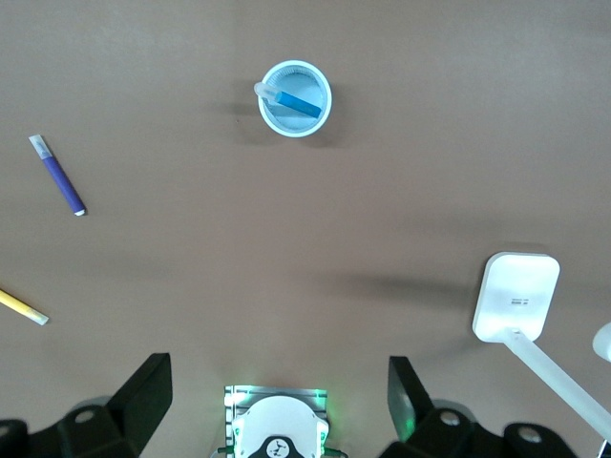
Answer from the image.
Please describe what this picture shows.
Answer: The picture shows a plain greyish-brown surface with several items resting on it, including a round container and a white lamp-like object, while dark mechanical parts appear along the bottom edge.
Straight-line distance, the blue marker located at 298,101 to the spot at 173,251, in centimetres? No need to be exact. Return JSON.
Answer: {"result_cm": 33}
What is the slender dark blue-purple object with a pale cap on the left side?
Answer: A marker pen.
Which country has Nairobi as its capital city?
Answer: Kenya.
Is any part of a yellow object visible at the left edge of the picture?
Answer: Yes, part of a yellow object is visible there.
